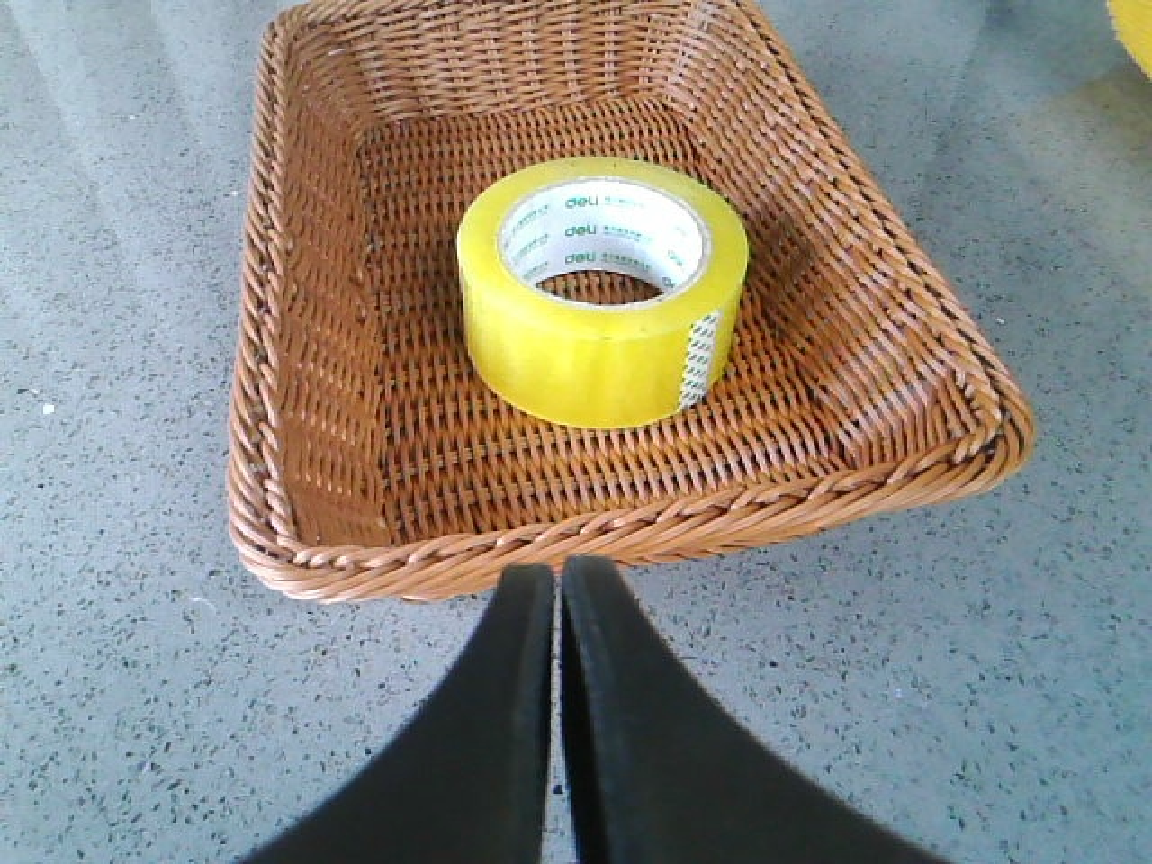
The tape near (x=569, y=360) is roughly 0.100 m across.
